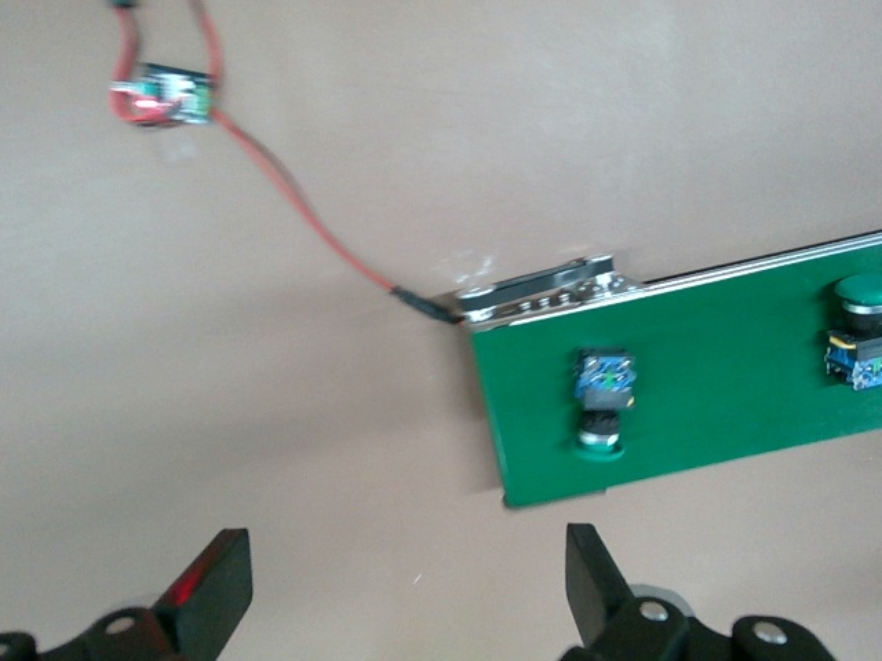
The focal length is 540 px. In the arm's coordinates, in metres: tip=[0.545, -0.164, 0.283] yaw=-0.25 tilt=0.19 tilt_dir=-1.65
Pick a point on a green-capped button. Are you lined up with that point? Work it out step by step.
Green-capped button: at (862, 289)
Spot straight below the gripper: (420, 314)
Error right in the picture ≈ 0.312 m
Error up in the picture ≈ 0.029 m
Picture right, in the arm's axes = (cos(yaw), sin(yaw)) = (cos(-0.25), sin(-0.25)) = (0.969, -0.247)
Picture up, in the arm's axes = (-sin(yaw), cos(yaw)) = (0.247, 0.969)
Move = error right × picture right + error up × picture up = 0.312 × (0.969, -0.247) + 0.029 × (0.247, 0.969) = (0.309, -0.049) m
Target = tip + move = (0.545, -0.164) + (0.309, -0.049) = (0.854, -0.213) m
Distance to move = √(0.309² + (-0.049)²) = 0.313 m
Lined up (within 0.02 m)? 0.313 ≥ 0.02, so no
